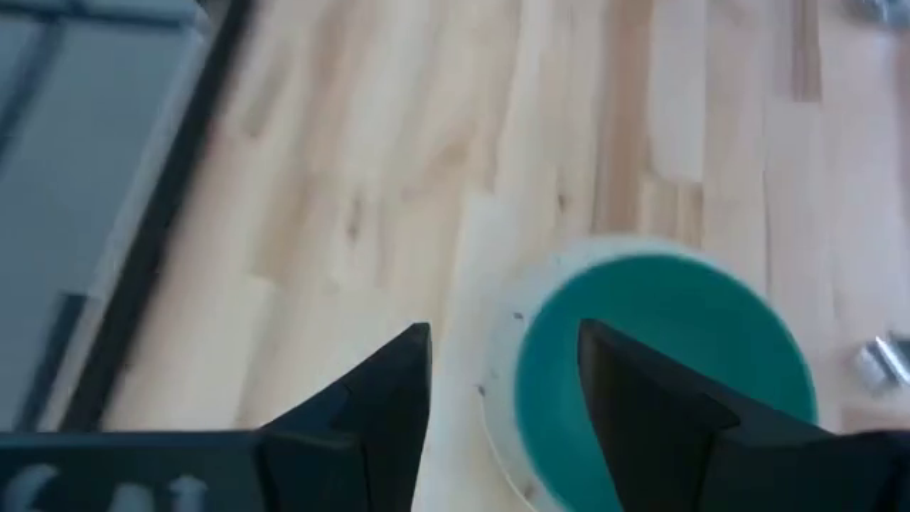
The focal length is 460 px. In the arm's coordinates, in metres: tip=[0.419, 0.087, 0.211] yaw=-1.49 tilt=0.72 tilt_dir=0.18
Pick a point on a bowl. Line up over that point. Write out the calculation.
Bowl: pixel (693, 316)
Going straight down, the gripper lands at: (502, 400)
Offset right in the picture ≈ 0.115 m
Offset up in the picture ≈ 0.045 m
Picture right, in the arm's axes = (cos(yaw), sin(yaw)) = (cos(-1.49), sin(-1.49)) = (0.081, -0.997)
Picture up, in the arm's axes = (-sin(yaw), cos(yaw)) = (0.997, 0.081)
Move = offset right × picture right + offset up × picture up = 0.115 × (0.081, -0.997) + 0.045 × (0.997, 0.081) = (0.054, -0.111) m
Goal = tip + move = (0.419, 0.087) + (0.054, -0.111) = (0.473, -0.024) m
Distance to move = √(0.054² + (-0.111)²) = 0.123 m
Lined up to begin with (within 0.02 m)? 0.123 ≥ 0.02, so no
